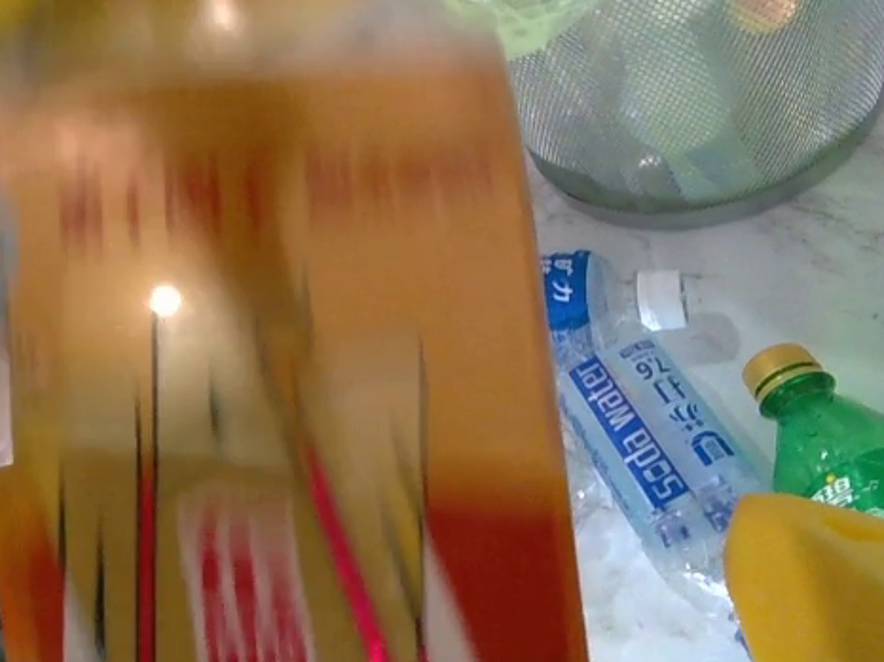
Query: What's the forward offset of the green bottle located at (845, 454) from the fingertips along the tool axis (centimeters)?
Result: 14.7 cm
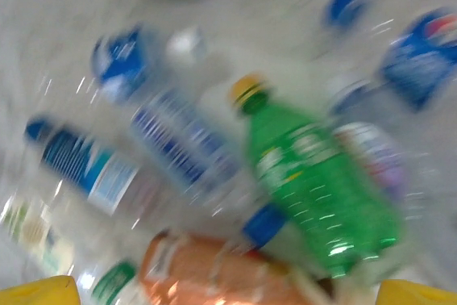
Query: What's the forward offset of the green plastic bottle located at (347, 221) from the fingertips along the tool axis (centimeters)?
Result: 9.9 cm
